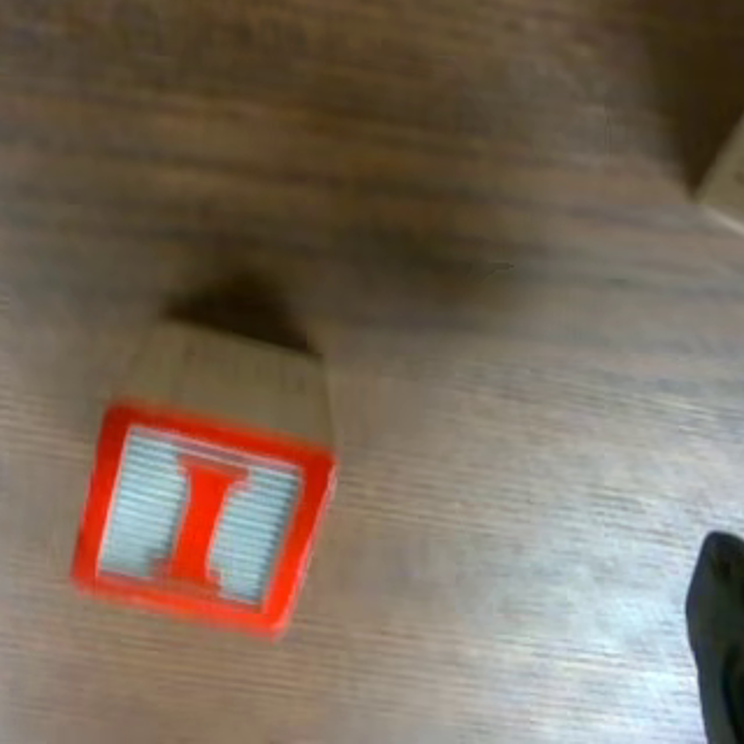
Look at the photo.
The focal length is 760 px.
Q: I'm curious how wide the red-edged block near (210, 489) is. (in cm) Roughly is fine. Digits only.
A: 3
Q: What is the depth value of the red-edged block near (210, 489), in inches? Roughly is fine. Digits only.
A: 4
